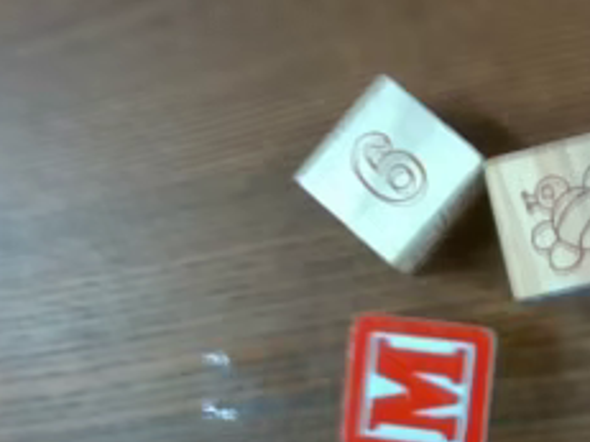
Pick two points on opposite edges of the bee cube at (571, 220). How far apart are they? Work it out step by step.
Physical size ≈ 3.0 cm
Opposite edges: (552, 143), (588, 284)
Size in the image = √((588 - 552)² + (284 - 143)²) = 146 px
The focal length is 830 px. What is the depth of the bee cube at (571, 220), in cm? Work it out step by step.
Distance from the camera = focal length · physical size / size in the image = 830 · 3.0 / 146 = 17.1 cm
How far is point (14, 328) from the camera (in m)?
0.232
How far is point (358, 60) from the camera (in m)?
0.213
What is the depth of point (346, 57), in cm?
21.4
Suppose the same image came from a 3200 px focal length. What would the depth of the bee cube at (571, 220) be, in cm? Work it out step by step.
Distance from the camera = focal length · physical size / size in the image = 3200 · 3.0 / 146 = 65.8 cm
